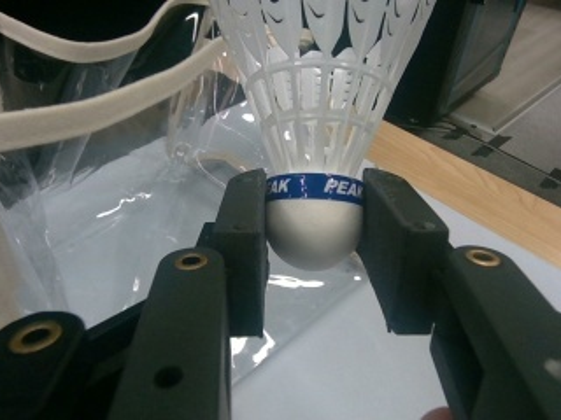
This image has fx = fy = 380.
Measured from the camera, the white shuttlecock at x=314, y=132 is 10.4 cm away.
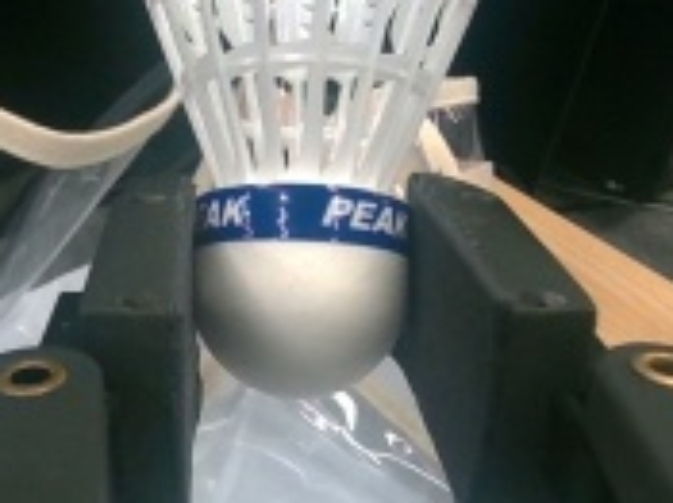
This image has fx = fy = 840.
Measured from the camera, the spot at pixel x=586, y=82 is 141.9 cm away.
